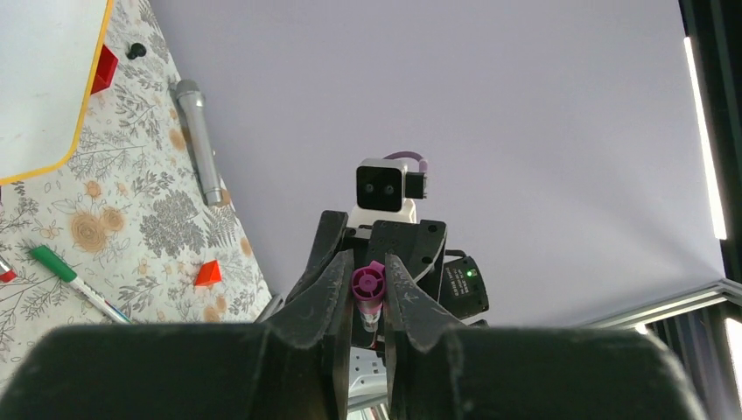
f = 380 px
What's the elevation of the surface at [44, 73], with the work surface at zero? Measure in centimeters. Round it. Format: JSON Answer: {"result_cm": 12}
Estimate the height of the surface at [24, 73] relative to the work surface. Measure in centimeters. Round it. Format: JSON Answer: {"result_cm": 12}
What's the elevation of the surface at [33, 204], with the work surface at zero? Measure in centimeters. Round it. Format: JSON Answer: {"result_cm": 0}
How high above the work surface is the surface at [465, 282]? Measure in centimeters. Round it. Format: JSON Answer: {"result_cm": 35}
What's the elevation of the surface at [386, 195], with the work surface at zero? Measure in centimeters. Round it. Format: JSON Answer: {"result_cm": 31}
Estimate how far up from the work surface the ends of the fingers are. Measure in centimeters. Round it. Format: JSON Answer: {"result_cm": 30}
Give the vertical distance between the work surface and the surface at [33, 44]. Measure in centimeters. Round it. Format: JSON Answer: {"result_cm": 14}
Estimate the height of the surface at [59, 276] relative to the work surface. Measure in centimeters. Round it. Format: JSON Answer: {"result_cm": 0}
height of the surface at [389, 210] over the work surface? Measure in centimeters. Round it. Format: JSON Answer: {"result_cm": 31}
